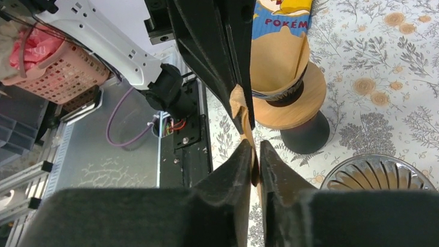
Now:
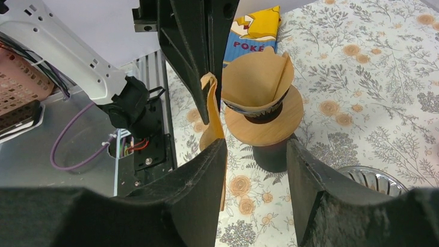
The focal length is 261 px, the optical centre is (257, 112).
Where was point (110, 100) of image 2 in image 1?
[146, 87]
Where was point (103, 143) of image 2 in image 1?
[148, 123]
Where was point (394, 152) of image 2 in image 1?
[436, 135]
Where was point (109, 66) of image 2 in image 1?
[146, 55]
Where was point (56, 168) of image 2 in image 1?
[112, 144]
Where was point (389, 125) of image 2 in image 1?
[432, 105]
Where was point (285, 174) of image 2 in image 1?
[313, 156]
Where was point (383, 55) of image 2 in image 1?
[433, 22]
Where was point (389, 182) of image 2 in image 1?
[410, 173]
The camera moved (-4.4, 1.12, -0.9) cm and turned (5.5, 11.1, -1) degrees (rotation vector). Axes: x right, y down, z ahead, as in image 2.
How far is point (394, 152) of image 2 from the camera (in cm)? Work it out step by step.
Same point in image 1: (436, 135)
Lens distortion: small
Without the rotation = (436, 135) rotated by (-5.5, -11.1, 1) degrees = (371, 159)
Shift in x = 371 - 394 = -23 px
Pixels from centre = 371 - 257 = 114 px
Depth = (focal length * move right - pixels from centre * move ahead) / shift = (261 * (-4.4) - 114 * (-0.9)) / (-23) = (-1148.4 - (-102.6)) / (-23) = -1045.8 / (-23) = 45.5 cm
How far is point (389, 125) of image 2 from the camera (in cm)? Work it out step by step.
Same point in image 1: (432, 105)
Lens distortion: small
Without the rotation = (432, 105) rotated by (-5.5, -11.1, 1) degrees = (367, 132)
Shift in x = 367 - 389 = -22 px
Pixels from centre = 367 - 257 = 110 px
Depth = (focal length * move right - pixels from centre * move ahead) / shift = (261 * (-4.4) - 110 * (-0.9)) / (-22) = (-1148.4 - (-99)) / (-22) = -1049.4 / (-22) = 47.7 cm
